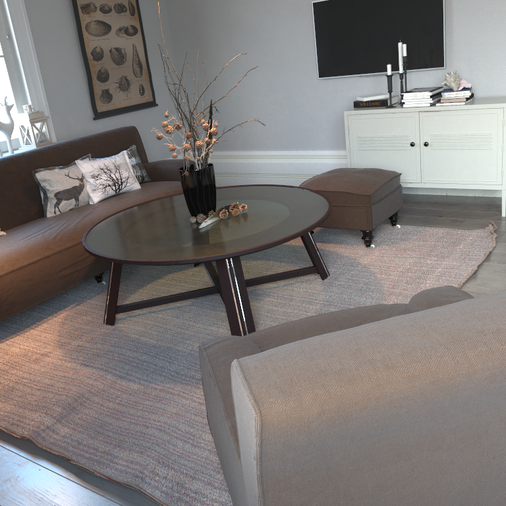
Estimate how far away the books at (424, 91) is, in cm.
414.7
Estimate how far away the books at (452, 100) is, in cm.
404.9
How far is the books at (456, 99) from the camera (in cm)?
405.0
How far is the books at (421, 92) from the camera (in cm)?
415.3
